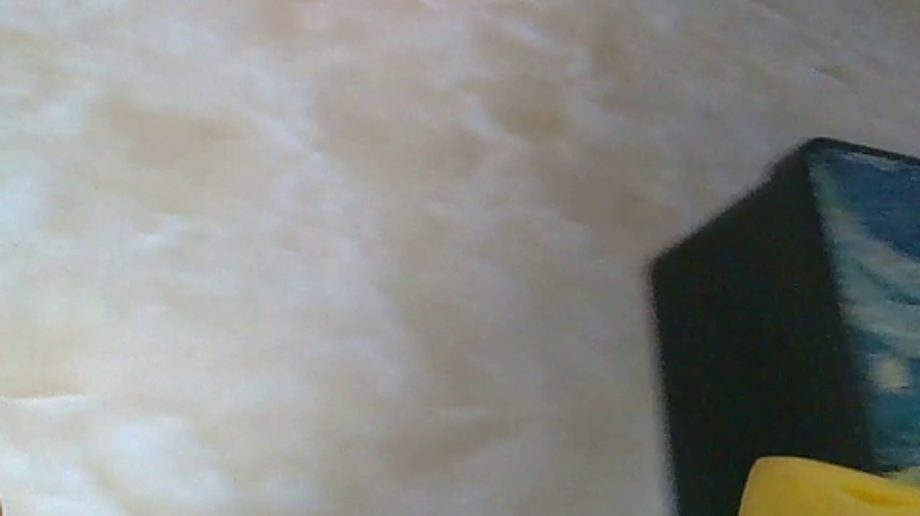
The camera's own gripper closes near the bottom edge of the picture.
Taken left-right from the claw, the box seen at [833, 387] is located 12.4 centimetres right.
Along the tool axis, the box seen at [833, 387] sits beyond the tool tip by 9.0 centimetres.
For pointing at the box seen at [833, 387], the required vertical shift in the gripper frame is down.
